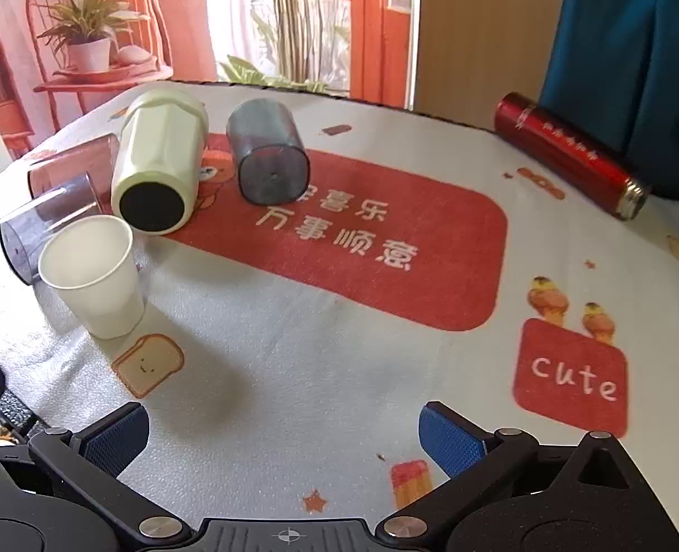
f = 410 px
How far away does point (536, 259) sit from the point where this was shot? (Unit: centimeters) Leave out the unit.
32.5
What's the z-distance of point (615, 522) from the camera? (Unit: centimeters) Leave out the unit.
4.9
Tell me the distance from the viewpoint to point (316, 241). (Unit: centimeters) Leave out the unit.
33.1
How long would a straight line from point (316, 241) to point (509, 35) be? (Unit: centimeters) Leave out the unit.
44.4
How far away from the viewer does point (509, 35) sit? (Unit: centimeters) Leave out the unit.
48.7
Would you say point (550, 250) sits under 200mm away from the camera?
No
